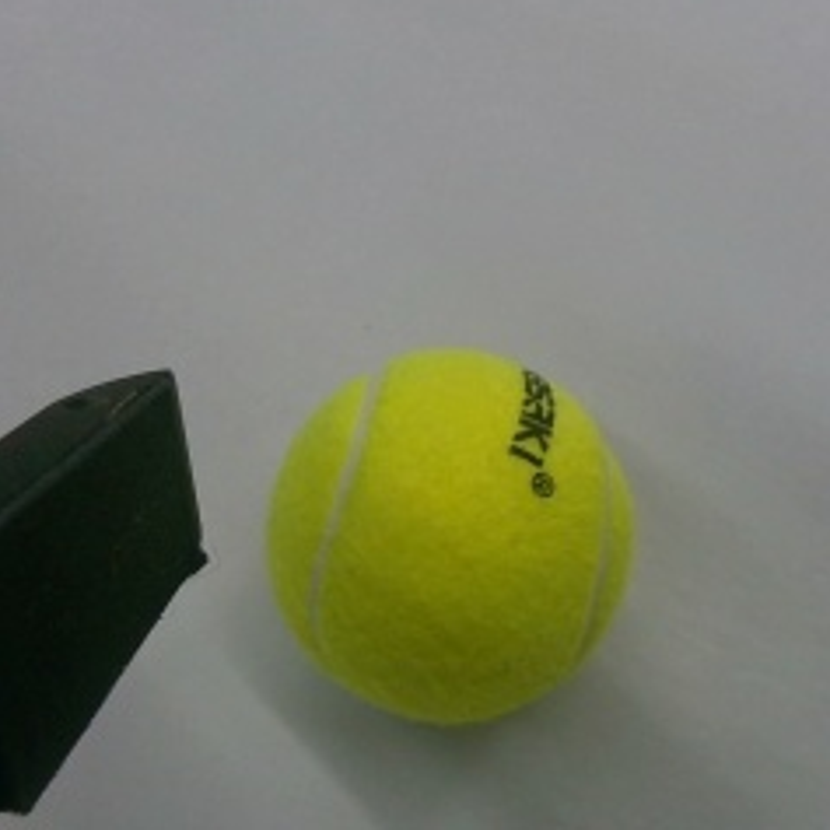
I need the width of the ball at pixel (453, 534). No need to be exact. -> 61 mm.
